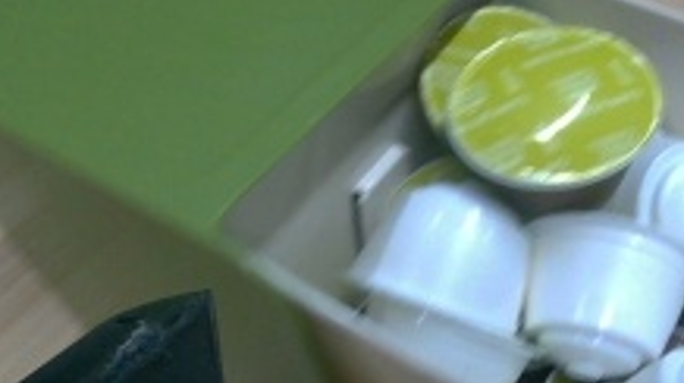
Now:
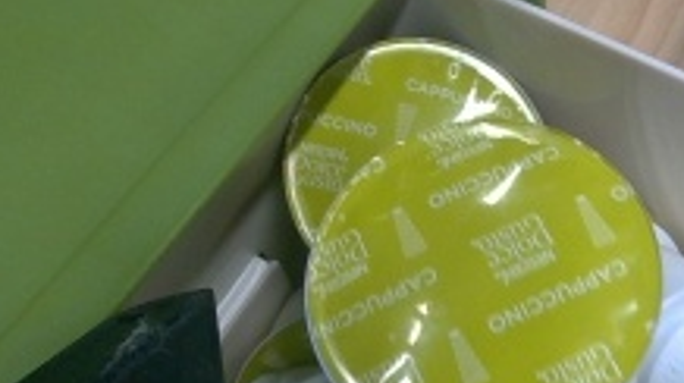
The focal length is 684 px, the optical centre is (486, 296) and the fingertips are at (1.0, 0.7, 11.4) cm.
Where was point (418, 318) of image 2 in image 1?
[517, 120]
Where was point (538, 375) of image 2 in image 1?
[588, 145]
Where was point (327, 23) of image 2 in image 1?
out of view
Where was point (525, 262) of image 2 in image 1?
[579, 90]
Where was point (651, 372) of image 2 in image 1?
[662, 187]
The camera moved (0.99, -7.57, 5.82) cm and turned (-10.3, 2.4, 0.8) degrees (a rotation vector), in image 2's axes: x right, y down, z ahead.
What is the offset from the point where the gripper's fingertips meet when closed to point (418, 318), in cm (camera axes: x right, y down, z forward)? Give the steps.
In image 1: (517, 120)
Lens distortion: small
With the camera's turn undone = (517, 120) rotated by (10.3, -2.4, -0.8) degrees = (486, -19)
Parallax in y = -19 − 318 = -337 px
Pixels from centre = -19 − 296 = -315 px
Depth = (focal length × move down − pixels from centre × move ahead) ÷ parallax = (684 × (-7.57) − (-315) × 5.82) ÷ (-337) = (-5177.88 − (-1833.3)) ÷ (-337) = -3344.58 ÷ (-337) = 9.9 cm
Right of the camera = (x − centre x) × depth ÷ focal length = (418 − 486) × 9.9 ÷ 684 = -1.0 cm
Down from the camera = (y − centre y) × depth ÷ focal length = (318 − 296) × 9.9 ÷ 684 = 0.3 cm
From the fingertips = (right, down, depth) − fingertips = (-1.0, 0.3, 9.9) − (1.0, 0.7, 11.4) = (-2.0, -0.4, -1.5) cm
Between the fingers? yes
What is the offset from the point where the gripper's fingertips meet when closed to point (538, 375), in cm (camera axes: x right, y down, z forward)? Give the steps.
In image 1: (588, 145)
Lens distortion: small
With the camera's turn undone = (588, 145) rotated by (10.3, -2.4, -0.8) degrees = (561, 9)
Parallax in y = 9 − 375 = -366 px
Pixels from centre = 9 − 296 = -287 px
Depth = (focal length × move down − pixels from centre × move ahead) ÷ parallax = (684 × (-7.57) − (-287) × 5.82) ÷ (-366) = (-5177.88 − (-1670.34)) ÷ (-366) = -3507.54 ÷ (-366) = 9.6 cm
Right of the camera = (x − centre x) × depth ÷ focal length = (538 − 486) × 9.6 ÷ 684 = 0.7 cm
Down from the camera = (y − centre y) × depth ÷ focal length = (375 − 296) × 9.6 ÷ 684 = 1.1 cm
From the fingertips = (right, down, depth) − fingertips = (0.7, 1.1, 9.6) − (1.0, 0.7, 11.4) = (-0.3, 0.4, -1.8) cm
Between the fingers? yes
